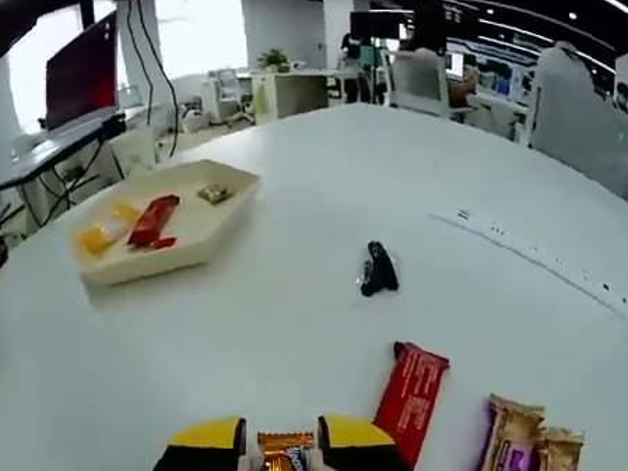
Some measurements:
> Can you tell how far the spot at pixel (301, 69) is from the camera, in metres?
3.978 metres
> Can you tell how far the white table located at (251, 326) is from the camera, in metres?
0.180 metres
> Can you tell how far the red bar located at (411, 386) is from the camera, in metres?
0.130 metres
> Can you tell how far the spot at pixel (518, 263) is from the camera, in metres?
0.231 metres
